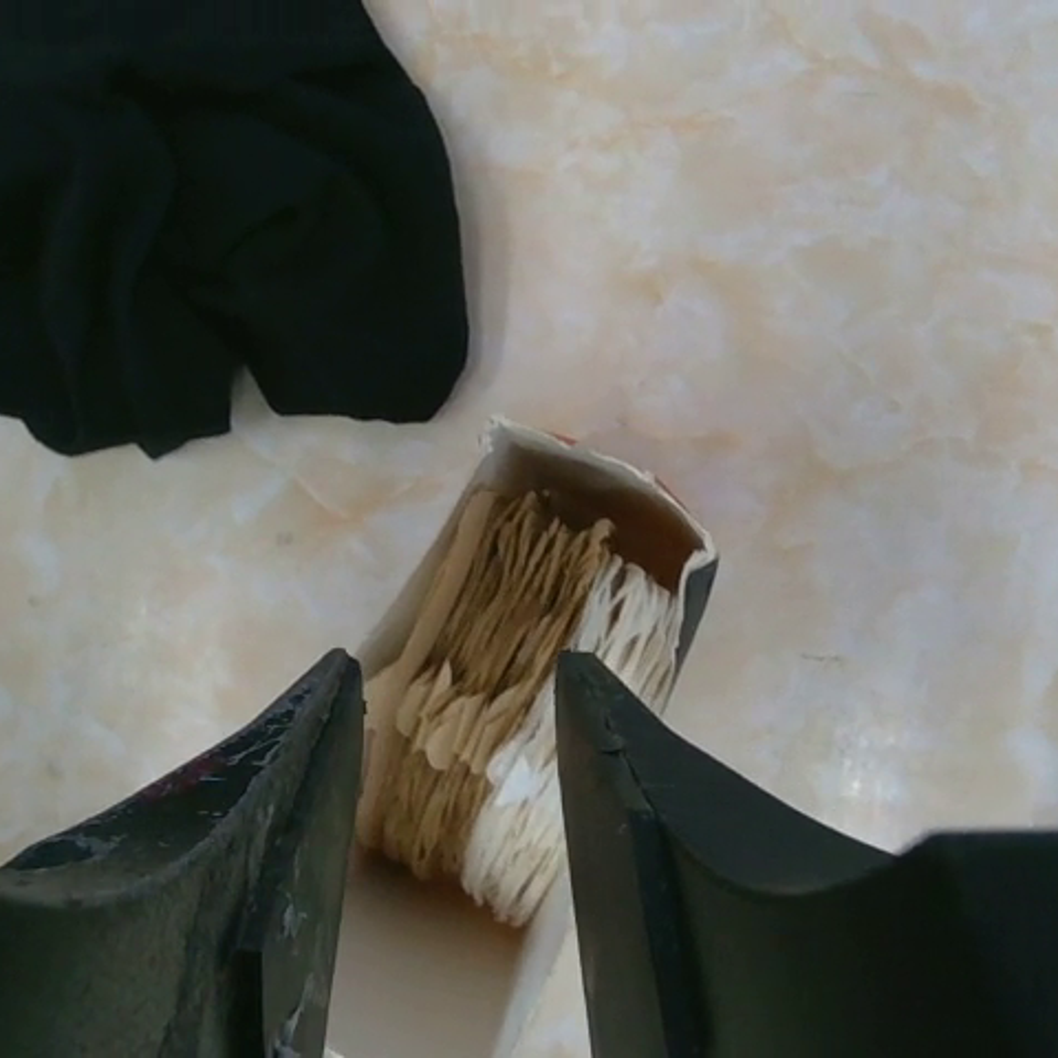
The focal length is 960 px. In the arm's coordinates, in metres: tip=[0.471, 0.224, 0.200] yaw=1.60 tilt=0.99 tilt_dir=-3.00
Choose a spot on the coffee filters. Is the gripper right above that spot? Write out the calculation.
Coffee filters: at (499, 662)
Going straight down, the gripper lands at: (511, 659)
Error right in the picture ≈ -0.003 m
Error up in the picture ≈ -0.001 m
Picture right, in the arm's axes = (cos(yaw), sin(yaw)) = (cos(1.60), sin(1.60)) = (-0.029, 1.000)
Picture up, in the arm's axes = (-sin(yaw), cos(yaw)) = (-1.000, -0.029)
Move = error right × picture right + error up × picture up = -0.003 × (-0.029, 1.000) + (-0.001) × (-1.000, -0.029) = (0.001, -0.003) m
New position = tip + move = (0.471, 0.224) + (0.001, -0.003) = (0.472, 0.221) m
Distance to move = √(0.001² + (-0.003)²) = 0.003 m
Lined up (within 0.02 m)? 0.003 < 0.02, so yes
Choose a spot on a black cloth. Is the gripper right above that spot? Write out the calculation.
Black cloth: at (148, 199)
Going straight down, the gripper lands at: (511, 659)
Error right in the picture ≈ -0.112 m
Error up in the picture ≈ 0.131 m
Picture right, in the arm's axes = (cos(yaw), sin(yaw)) = (cos(1.60), sin(1.60)) = (-0.029, 1.000)
Picture up, in the arm's axes = (-sin(yaw), cos(yaw)) = (-1.000, -0.029)
Move = error right × picture right + error up × picture up = -0.112 × (-0.029, 1.000) + 0.131 × (-1.000, -0.029) = (-0.128, -0.116) m
New position = tip + move = (0.471, 0.224) + (-0.128, -0.116) = (0.343, 0.108) m
Distance to move = √((-0.128)² + (-0.116)²) = 0.173 m
Lined up (within 0.02 m)? 0.173 ≥ 0.02, so no
